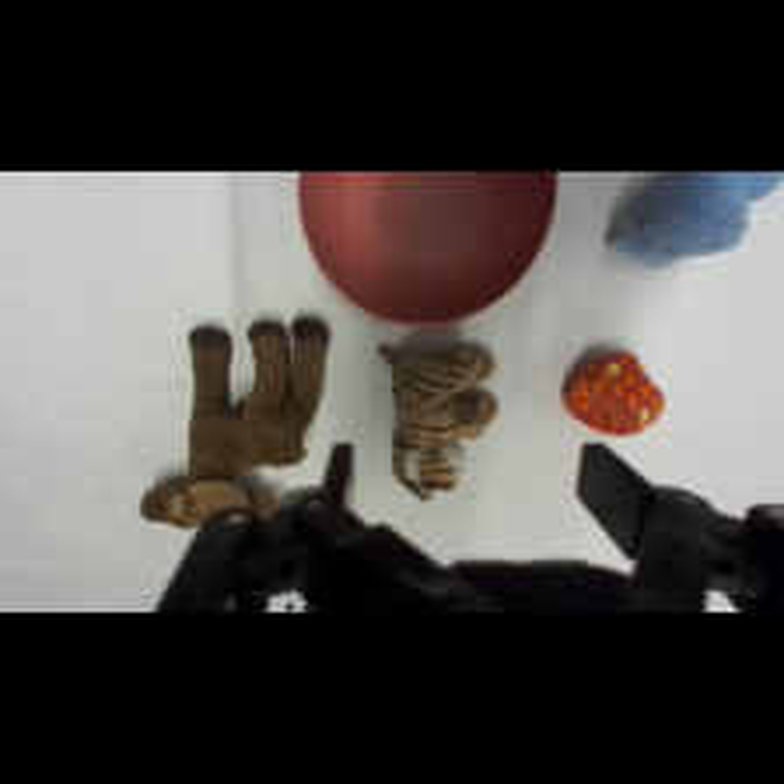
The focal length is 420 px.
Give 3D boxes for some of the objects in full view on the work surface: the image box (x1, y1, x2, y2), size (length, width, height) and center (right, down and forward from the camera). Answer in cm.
- tiger plush toy: [382, 346, 500, 500]; [13.4, 9.5, 7.8]; [4.6, 2.3, 36.9] cm
- orange patterned beanbag: [564, 354, 665, 438]; [6.6, 6.3, 5.6]; [18.8, 0.0, 36.8] cm
- brown camel plush toy: [144, 318, 329, 528]; [23.3, 12.3, 6.8]; [-14.1, 3.6, 38.3] cm

